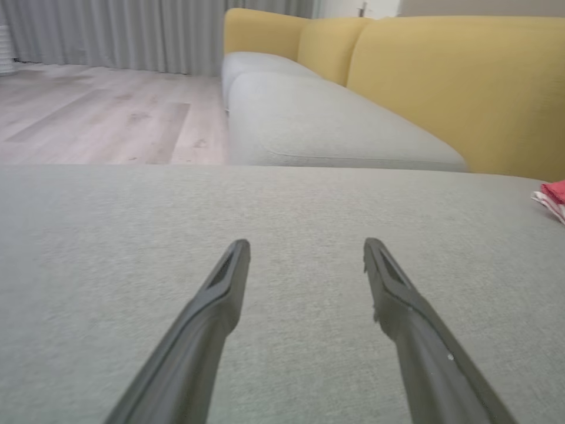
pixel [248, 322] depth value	182 mm
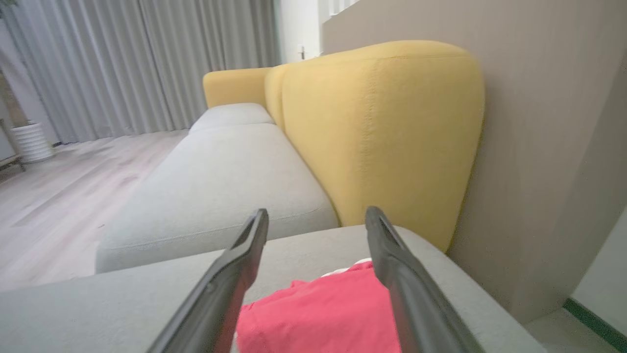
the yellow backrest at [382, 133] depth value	468 mm
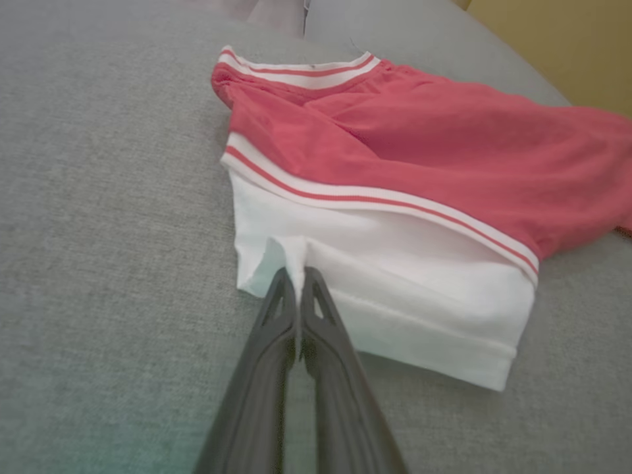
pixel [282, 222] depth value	130 mm
